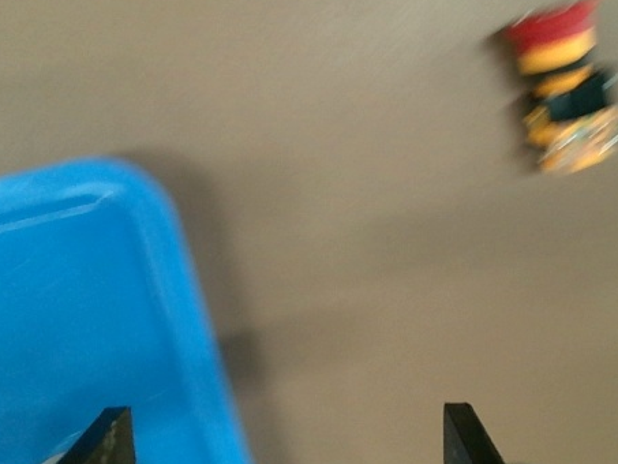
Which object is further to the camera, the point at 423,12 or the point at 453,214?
the point at 453,214

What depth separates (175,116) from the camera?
258mm

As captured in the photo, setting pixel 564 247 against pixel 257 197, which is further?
pixel 564 247

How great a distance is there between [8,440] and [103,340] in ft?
0.245

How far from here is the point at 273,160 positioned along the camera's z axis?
0.268 metres

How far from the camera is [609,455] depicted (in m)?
0.332

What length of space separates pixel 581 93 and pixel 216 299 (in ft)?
0.689

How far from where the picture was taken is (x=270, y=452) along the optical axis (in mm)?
306

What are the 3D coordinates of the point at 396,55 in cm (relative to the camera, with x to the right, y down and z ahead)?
(4.4, -8.9, 26.2)

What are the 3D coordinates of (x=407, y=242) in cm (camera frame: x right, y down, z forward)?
(5.3, 0.5, 28.5)

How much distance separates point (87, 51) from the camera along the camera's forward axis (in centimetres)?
24.7

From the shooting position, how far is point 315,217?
0.277 m

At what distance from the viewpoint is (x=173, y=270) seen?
0.796 feet

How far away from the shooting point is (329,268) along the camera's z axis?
0.932 ft

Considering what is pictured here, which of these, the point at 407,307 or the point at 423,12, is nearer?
the point at 423,12

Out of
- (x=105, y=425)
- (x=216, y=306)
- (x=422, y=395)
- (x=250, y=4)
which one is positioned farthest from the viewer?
(x=422, y=395)

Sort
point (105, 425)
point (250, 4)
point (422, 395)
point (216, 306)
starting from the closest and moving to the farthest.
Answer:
point (105, 425), point (250, 4), point (216, 306), point (422, 395)

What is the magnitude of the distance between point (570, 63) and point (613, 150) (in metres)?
0.070

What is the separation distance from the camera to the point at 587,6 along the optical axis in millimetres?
240

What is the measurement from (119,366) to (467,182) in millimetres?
208

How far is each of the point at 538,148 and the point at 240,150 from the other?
0.521 feet

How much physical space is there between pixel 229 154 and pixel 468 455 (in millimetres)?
186

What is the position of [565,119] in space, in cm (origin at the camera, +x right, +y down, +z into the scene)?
(12.5, -5.5, 25.1)
